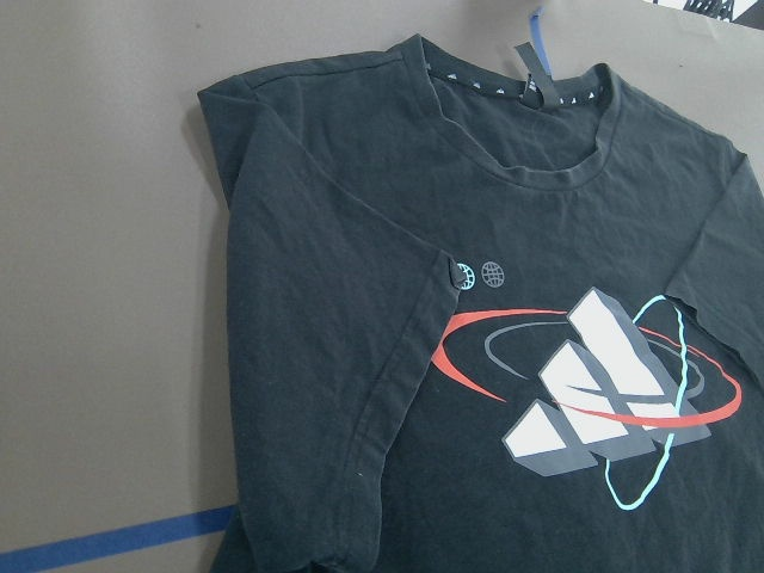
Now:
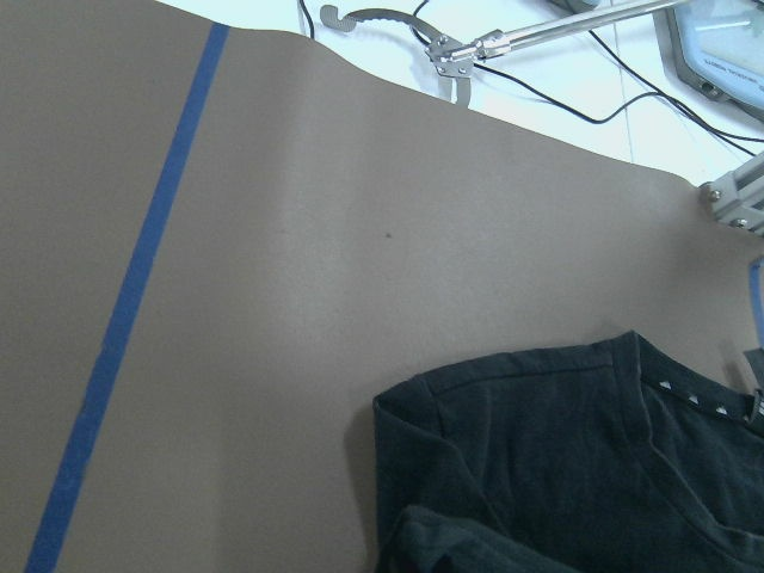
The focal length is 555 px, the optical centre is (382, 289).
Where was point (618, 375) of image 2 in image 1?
[409, 66]
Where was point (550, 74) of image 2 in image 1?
out of view
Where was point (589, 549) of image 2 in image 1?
[400, 189]
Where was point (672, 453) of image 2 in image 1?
[460, 121]
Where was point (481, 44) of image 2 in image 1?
out of view
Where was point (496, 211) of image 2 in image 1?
out of view
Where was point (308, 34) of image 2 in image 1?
out of view
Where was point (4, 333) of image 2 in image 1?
out of view
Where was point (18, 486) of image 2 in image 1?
out of view
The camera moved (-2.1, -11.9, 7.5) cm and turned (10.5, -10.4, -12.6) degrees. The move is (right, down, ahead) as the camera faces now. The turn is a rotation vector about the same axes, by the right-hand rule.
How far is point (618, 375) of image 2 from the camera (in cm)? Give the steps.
Same point in image 1: (409, 66)
Lens distortion: small
Without the rotation = (409, 66) rotated by (-10.5, 10.4, 12.6) degrees = (544, 193)
Parallax in y = 193 − 375 = -182 px
Pixels from centre = 193 − 289 = -96 px
Depth = (focal length × move down − pixels from centre × move ahead) / parallax = (555 × (-11.9) − (-96) × 7.5) / (-182) = (-6604.5 − (-720)) / (-182) = -5884.5 / (-182) = 32.3 cm
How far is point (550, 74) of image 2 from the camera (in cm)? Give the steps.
Same point in image 1: out of view, so can't triangulate
Estimated depth ≈ 59.8 cm
